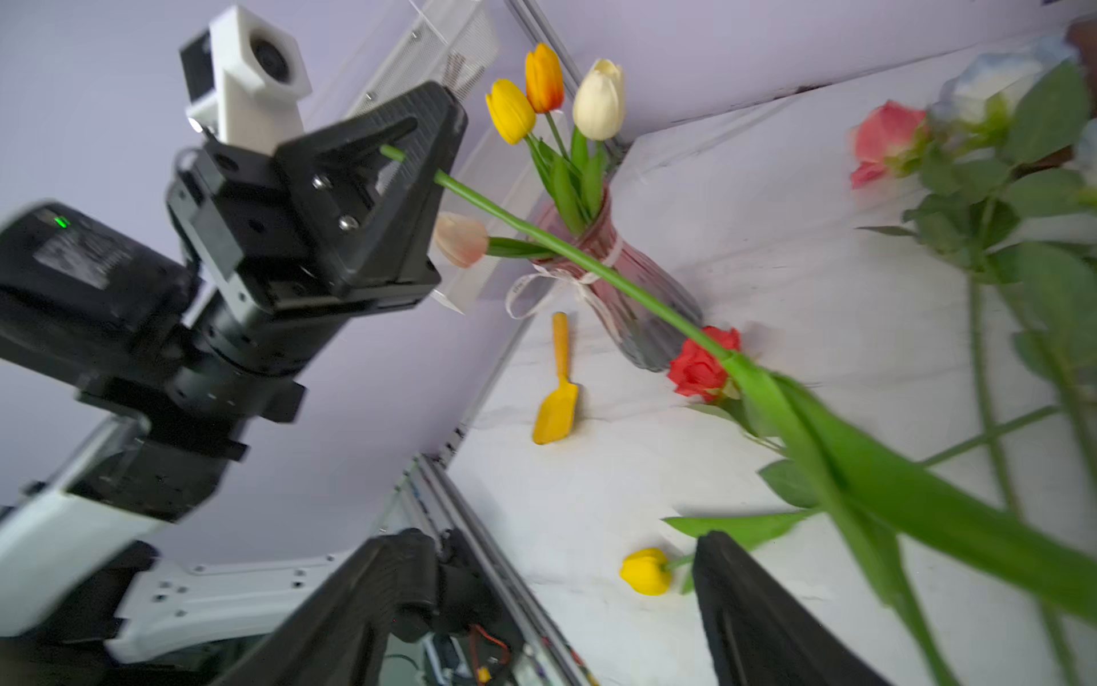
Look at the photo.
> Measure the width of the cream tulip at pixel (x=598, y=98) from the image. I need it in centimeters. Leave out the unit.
3.5
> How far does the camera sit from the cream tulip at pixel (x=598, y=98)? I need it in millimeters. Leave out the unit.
252
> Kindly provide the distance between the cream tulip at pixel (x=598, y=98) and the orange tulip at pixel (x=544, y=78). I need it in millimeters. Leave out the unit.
85
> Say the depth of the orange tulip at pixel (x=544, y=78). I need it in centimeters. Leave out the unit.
31.1
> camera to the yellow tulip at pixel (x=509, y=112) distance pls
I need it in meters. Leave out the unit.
0.315
